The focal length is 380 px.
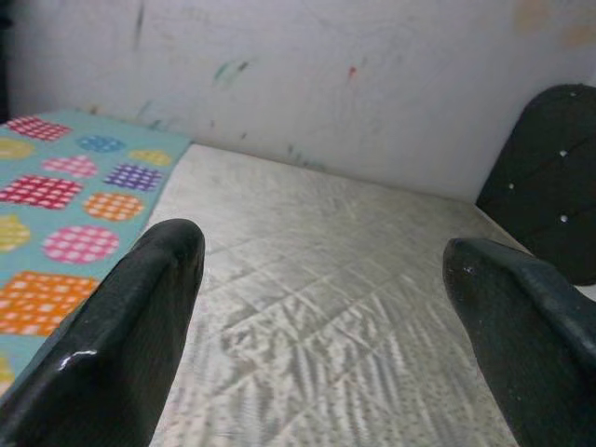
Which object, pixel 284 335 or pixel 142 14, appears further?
pixel 142 14

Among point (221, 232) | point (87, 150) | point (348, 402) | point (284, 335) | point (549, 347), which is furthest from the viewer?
point (87, 150)

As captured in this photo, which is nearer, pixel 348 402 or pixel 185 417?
pixel 185 417

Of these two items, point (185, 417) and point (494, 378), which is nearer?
point (494, 378)

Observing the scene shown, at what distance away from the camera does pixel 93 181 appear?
0.967m

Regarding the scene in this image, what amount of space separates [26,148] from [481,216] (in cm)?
157.6

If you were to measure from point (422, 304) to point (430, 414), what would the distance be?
30.4cm

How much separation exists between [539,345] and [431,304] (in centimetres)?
88.1

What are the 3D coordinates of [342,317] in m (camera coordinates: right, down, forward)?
(0.084, 0.189, 0.762)

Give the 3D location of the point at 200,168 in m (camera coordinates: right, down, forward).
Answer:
(-0.322, -0.176, 1.229)

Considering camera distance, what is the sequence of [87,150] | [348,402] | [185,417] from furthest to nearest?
[87,150]
[348,402]
[185,417]

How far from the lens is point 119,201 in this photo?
92.0cm

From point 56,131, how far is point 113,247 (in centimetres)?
61.1

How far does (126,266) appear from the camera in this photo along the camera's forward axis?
0.074 meters

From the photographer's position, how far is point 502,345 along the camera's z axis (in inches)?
3.00

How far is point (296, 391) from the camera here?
0.581 meters

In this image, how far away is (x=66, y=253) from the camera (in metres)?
0.719

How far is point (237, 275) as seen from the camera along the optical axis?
31.29 inches

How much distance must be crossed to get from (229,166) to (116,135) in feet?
1.234

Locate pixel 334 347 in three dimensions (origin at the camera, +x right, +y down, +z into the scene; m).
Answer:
(0.062, 0.225, 0.684)

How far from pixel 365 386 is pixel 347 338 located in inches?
4.15

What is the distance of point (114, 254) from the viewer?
2.465 feet

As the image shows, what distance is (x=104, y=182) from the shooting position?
0.979m
